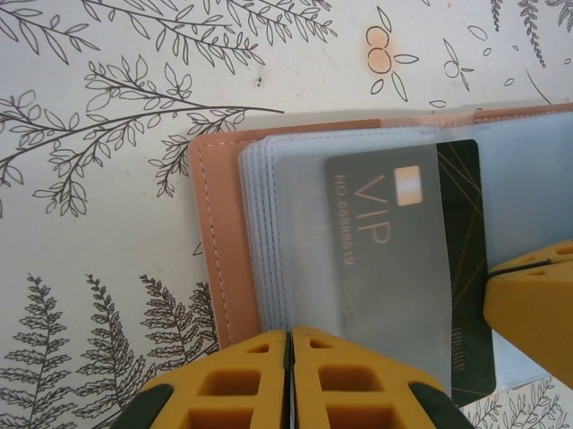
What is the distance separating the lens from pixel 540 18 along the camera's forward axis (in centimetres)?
14.6

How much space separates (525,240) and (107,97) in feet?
0.471

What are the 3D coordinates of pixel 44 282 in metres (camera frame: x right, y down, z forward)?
(-0.059, 0.017, 0.086)

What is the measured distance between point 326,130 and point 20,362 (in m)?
0.103

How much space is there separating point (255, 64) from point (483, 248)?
0.309ft

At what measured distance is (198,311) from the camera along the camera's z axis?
98mm

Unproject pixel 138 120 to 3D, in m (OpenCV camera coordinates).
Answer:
(-0.039, -0.025, 0.094)

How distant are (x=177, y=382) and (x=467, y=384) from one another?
0.329 feet

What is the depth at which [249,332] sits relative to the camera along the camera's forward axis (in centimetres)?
10.0

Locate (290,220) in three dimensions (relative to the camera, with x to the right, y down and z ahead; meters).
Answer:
(0.002, 0.001, 0.094)

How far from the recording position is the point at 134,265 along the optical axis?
0.305 feet

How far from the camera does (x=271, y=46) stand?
10.7cm

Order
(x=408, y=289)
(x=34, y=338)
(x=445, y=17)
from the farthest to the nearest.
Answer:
(x=445, y=17), (x=408, y=289), (x=34, y=338)

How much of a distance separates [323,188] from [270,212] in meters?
0.016

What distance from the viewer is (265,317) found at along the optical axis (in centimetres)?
10.0

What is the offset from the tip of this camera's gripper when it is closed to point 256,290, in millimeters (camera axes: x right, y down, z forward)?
(-9, -13, 6)

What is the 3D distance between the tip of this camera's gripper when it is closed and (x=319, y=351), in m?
0.019

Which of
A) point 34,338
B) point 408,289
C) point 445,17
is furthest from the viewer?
point 445,17

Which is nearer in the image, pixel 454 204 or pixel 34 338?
pixel 34 338

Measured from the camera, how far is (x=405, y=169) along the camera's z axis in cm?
10.3

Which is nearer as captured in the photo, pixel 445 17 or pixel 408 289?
pixel 408 289

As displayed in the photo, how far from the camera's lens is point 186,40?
0.098 m

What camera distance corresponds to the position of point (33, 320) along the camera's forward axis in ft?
0.279

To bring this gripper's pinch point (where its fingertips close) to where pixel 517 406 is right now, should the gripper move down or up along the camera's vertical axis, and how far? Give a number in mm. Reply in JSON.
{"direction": "down", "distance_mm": 41}

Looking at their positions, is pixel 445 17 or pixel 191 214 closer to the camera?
pixel 191 214

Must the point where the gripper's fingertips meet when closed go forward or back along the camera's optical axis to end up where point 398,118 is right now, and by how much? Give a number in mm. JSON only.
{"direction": "forward", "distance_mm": 28}
